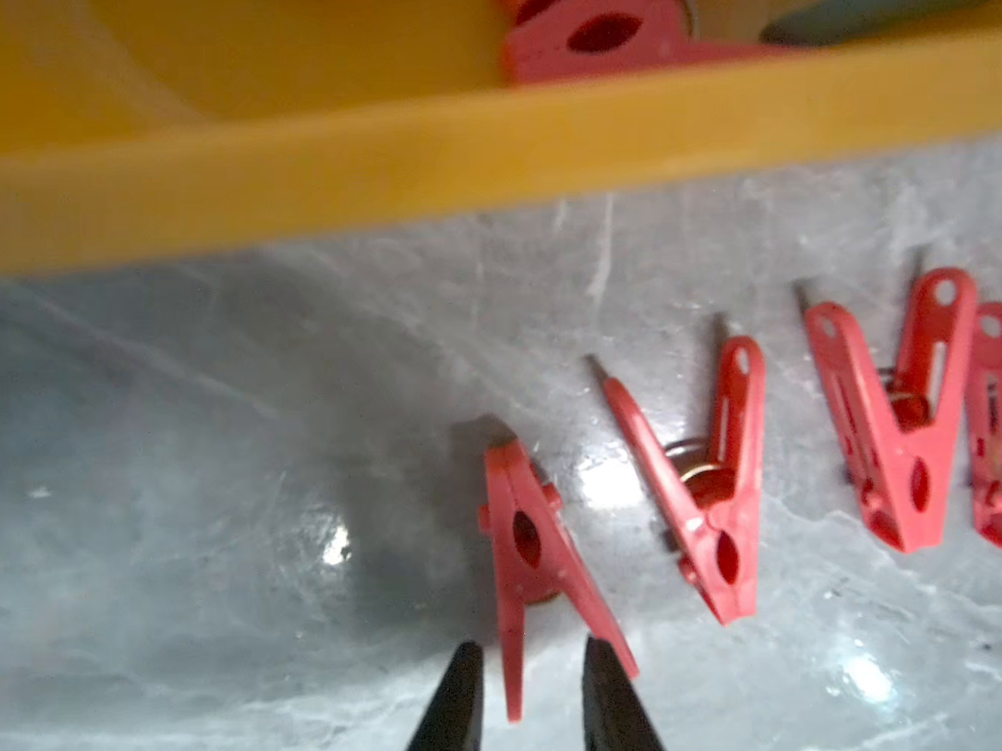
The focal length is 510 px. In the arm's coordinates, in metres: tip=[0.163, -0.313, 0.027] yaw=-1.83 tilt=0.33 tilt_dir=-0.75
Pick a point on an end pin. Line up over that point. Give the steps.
End pin: pixel (524, 544)
Where the gripper would land: (530, 610)
Error right in the picture ≈ -0.002 m
Error up in the picture ≈ 0.019 m
Picture right, in the arm's axes = (cos(yaw), sin(yaw)) = (cos(-1.83), sin(-1.83)) = (-0.256, -0.967)
Picture up, in the arm's axes = (-sin(yaw), cos(yaw)) = (0.967, -0.256)
Move = error right * picture right + error up * picture up = -0.002 * (-0.256, -0.967) + 0.019 * (0.967, -0.256) = (0.019, -0.003) m
Goal = tip + move = (0.163, -0.313) + (0.019, -0.003) = (0.182, -0.316) m
Distance to move = sqrt(0.019^2 + (-0.003)^2) = 0.019 m
Lined up already (within 0.02 m)? 0.019 < 0.02, so yes
